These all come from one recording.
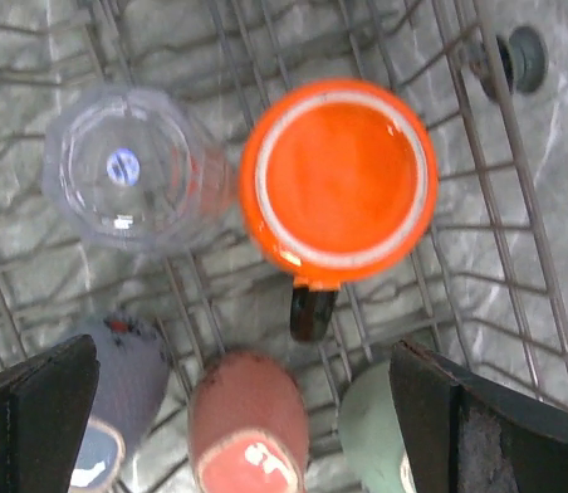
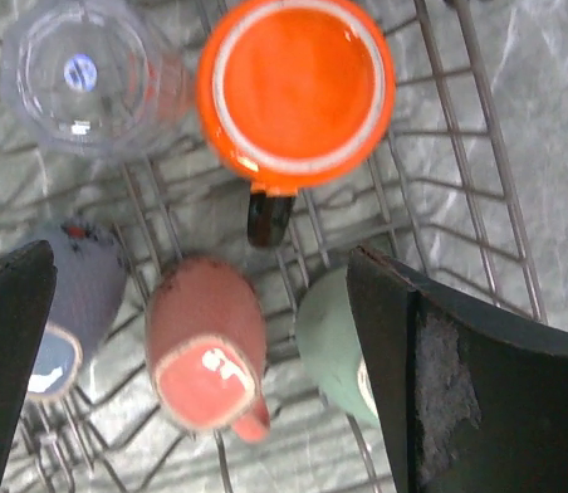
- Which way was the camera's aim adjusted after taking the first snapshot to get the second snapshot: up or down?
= down
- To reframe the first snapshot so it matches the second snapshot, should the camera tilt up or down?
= down
